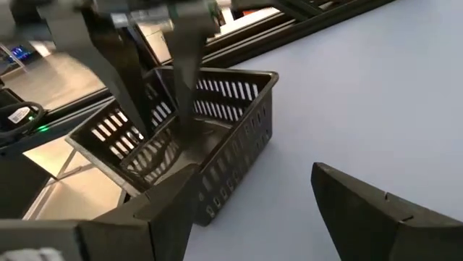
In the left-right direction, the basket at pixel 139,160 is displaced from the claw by 10.4 cm to the left.
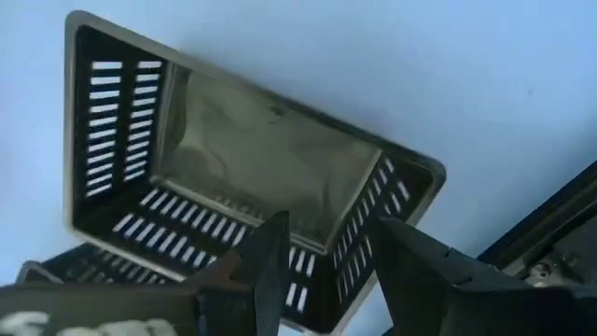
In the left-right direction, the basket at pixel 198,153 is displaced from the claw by 9.2 cm to the left.
